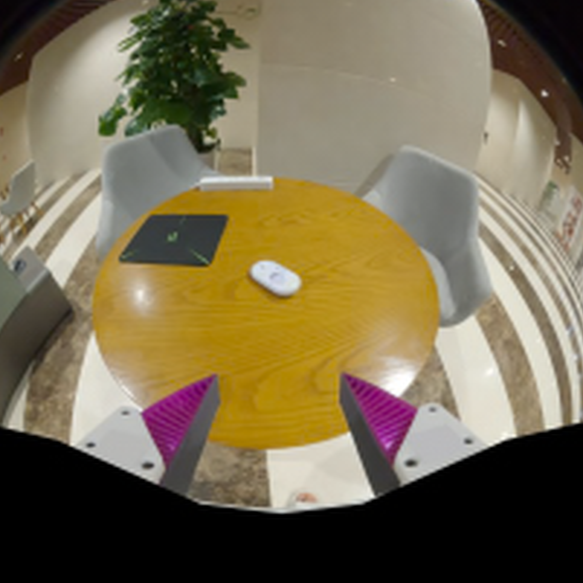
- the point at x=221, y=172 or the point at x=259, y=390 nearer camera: the point at x=259, y=390
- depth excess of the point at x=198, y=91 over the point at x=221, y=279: 0.723 meters
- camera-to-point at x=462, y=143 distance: 1.070 meters
